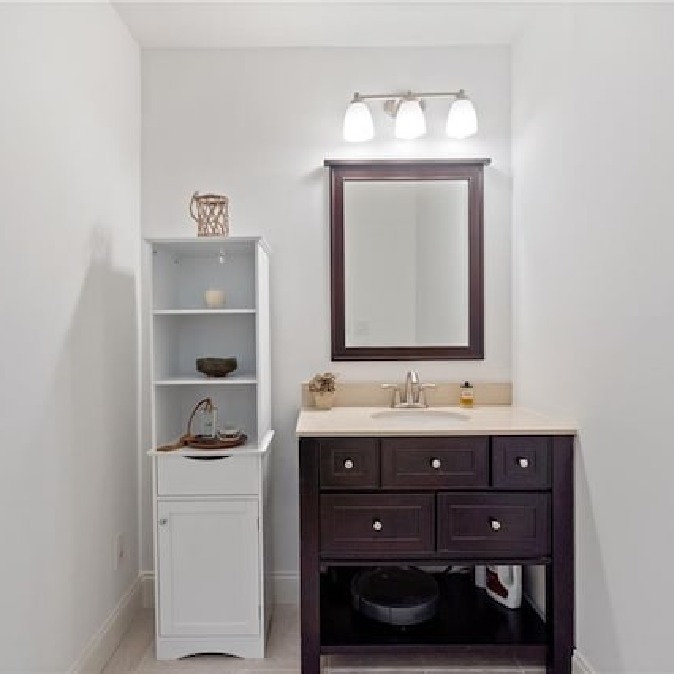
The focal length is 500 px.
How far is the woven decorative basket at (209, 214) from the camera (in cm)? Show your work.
Edges: (209, 193), (209, 237)
Real size ≈ 17.9 cm
Apparent size = 237 − 193 = 44 px
Distance = focal length × real size ÷ apparent size = 500 × 17.9 ÷ 44 = 203.4 cm
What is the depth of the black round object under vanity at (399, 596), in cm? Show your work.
Edges: (350, 595), (439, 595)
Real size ≈ 33.4 cm
Apparent size = 439 − 350 = 89 px
Distance = focal length × real size ÷ apparent size = 500 × 33.4 ÷ 89 = 187.6 cm
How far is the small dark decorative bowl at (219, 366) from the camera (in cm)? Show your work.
Edges: (195, 367), (237, 367)
Real size ≈ 16.6 cm
Apparent size = 237 − 195 = 42 px
Distance = focal length × real size ÷ apparent size = 500 × 16.6 ÷ 42 = 197.6 cm
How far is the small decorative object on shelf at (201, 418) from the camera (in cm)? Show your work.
Edges: (203, 398), (202, 439)
Real size ≈ 17.0 cm
Apparent size = √((203 − 202)² + (439 − 398)²) = 41 px
Distance = focal length × real size ÷ apparent size = 500 × 17.0 ÷ 41 = 207.3 cm
